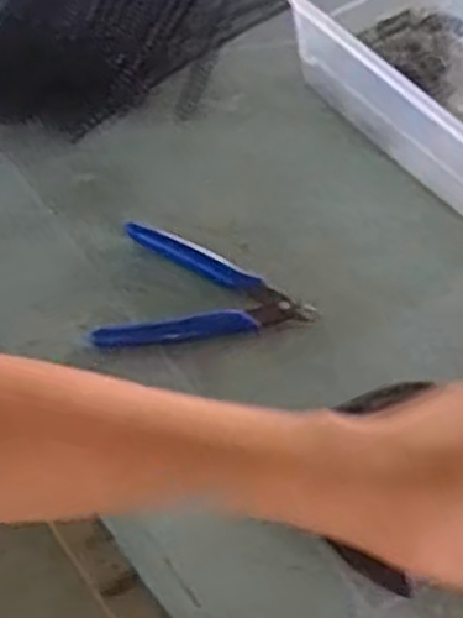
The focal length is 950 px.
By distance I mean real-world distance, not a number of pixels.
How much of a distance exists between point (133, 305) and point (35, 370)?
0.187m

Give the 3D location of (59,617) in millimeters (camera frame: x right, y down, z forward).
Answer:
(-264, 474, 1451)

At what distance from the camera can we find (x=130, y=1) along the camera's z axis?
73.4 centimetres

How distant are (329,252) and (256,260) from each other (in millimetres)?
45

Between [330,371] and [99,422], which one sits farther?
[330,371]

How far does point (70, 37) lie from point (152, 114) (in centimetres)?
7.9

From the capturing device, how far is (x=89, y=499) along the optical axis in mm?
367

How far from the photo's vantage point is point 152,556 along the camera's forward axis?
0.479 meters

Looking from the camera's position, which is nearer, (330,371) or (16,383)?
(16,383)

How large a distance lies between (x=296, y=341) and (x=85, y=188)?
0.196m

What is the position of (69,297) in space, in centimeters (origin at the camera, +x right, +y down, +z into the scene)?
(-9.6, -0.7, 57.5)

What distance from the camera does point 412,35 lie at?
0.711 meters

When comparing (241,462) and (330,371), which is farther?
(330,371)

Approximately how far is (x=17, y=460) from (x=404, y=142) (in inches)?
13.86

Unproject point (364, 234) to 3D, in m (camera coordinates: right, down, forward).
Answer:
(0.084, -0.047, 0.596)

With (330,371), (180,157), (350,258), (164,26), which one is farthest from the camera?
(164,26)

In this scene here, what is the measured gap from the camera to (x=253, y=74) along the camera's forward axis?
0.709 m

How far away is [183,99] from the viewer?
69.3 centimetres

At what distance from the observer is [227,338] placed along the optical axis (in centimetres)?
54.8

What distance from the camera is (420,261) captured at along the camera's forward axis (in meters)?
0.580

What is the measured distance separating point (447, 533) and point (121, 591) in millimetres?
914

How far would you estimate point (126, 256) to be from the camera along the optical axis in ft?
1.957

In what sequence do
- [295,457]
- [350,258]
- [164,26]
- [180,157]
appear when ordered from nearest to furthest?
1. [295,457]
2. [350,258]
3. [180,157]
4. [164,26]
